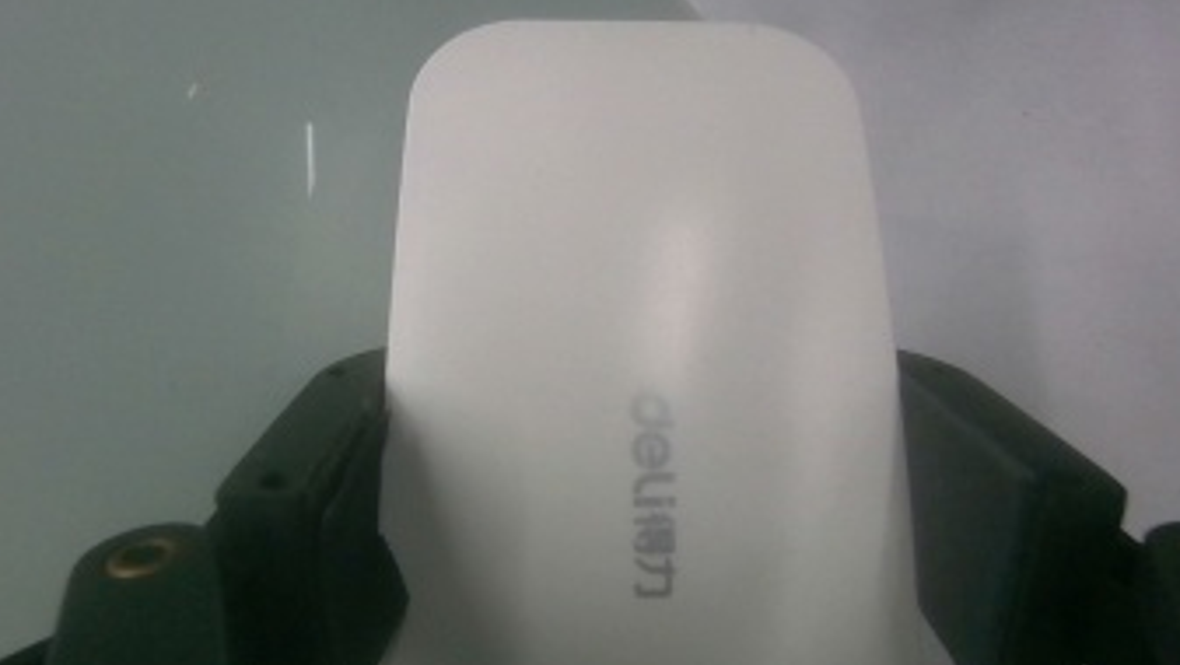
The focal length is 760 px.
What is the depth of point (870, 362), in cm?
8.0
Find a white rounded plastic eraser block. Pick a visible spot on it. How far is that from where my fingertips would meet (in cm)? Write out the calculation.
Where the fingertips would meet: pixel (629, 397), depth: about 11.2 cm
White rounded plastic eraser block: pixel (646, 502), depth: about 7.4 cm
Forward = object depth - fingertip depth = 7.4 - 11.2 = -3.8 cm
Right of the fingertips: about -0.2 cm
Down from the fingertips: about 0.8 cm
Total distance = sqrt(forward^2 + right^2 + down^2) = sqrt((-3.8)^2 + (-0.2)^2 + 0.8^2) = 3.9 cm
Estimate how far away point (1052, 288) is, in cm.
18.1
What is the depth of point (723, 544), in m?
0.072
